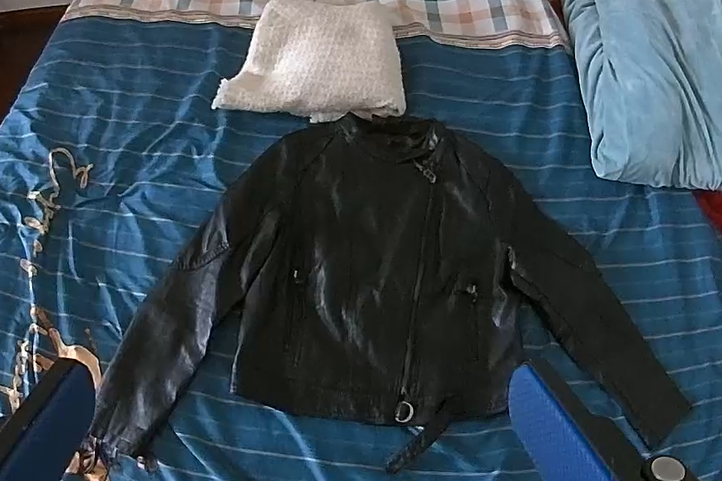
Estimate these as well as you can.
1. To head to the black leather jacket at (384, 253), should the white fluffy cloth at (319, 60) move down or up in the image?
down
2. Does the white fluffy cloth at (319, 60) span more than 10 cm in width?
yes
